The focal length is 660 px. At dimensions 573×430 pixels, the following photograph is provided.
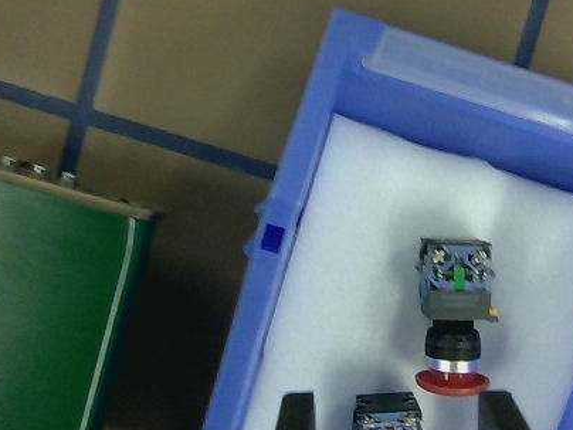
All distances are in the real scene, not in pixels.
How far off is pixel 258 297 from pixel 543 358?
7.63 inches

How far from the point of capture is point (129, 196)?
39.0 cm

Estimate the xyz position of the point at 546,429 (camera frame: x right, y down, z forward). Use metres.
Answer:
(0.147, 0.121, 0.363)

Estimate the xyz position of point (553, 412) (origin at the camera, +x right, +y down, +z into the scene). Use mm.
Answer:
(150, 111, 362)

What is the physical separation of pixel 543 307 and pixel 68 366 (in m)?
0.249

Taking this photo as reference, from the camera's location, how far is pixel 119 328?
1.081 ft

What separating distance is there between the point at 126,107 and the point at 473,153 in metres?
0.198

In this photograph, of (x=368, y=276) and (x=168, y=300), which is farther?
(x=168, y=300)

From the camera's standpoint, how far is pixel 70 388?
12.94 inches

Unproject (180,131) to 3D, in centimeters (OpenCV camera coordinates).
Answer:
(-6.0, -4.8, 38.5)

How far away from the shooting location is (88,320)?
1.068 feet

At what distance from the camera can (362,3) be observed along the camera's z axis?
0.373 meters

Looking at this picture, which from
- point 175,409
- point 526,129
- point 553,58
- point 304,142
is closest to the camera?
point 304,142

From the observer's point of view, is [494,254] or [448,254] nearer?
[448,254]

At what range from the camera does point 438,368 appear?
33.3 centimetres

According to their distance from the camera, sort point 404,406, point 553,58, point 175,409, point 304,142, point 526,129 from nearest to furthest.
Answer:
point 304,142
point 526,129
point 404,406
point 553,58
point 175,409

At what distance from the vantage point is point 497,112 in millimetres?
313

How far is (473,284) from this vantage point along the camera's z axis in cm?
32.7

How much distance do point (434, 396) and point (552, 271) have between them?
9.6cm

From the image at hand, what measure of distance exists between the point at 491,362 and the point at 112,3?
294 millimetres

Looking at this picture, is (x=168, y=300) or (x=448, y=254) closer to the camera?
(x=448, y=254)

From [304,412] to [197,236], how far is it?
9.88 inches

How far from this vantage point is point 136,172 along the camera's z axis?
1.275 ft
